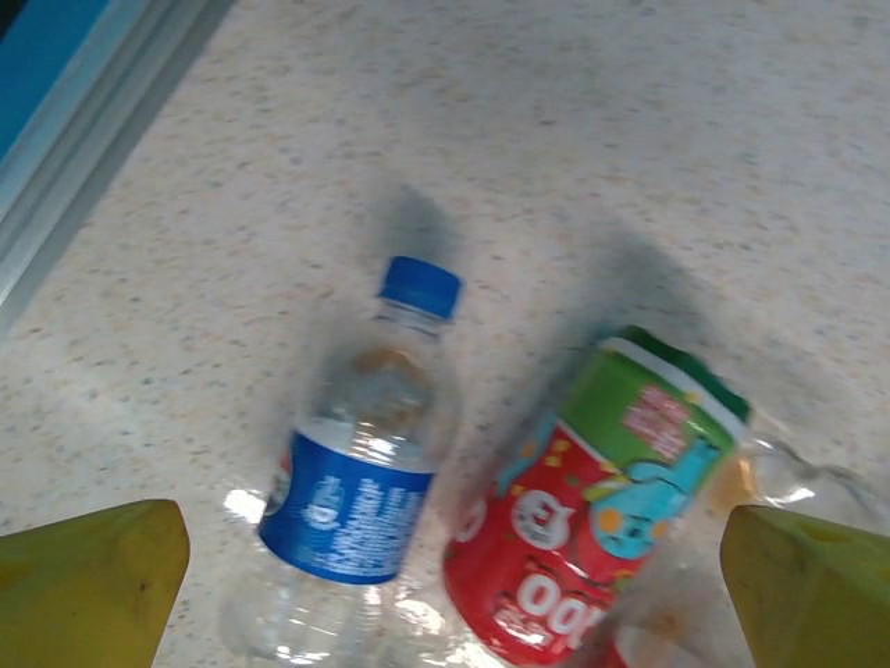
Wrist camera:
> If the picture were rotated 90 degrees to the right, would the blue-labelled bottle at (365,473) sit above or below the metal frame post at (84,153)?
below
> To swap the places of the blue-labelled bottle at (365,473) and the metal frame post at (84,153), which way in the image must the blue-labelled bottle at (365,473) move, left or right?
left
